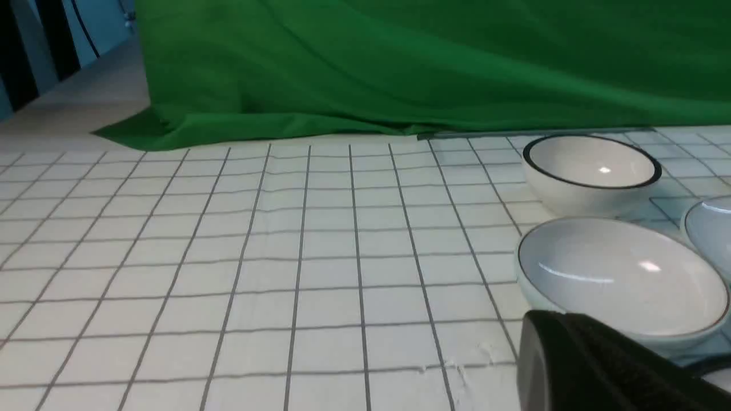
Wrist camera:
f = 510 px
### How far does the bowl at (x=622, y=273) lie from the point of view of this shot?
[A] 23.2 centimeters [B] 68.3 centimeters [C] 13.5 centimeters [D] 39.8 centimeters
D

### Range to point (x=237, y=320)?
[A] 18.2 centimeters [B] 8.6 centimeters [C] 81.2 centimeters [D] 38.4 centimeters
D

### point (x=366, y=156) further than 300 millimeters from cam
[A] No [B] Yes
B

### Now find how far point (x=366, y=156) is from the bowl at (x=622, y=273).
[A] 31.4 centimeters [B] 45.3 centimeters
A

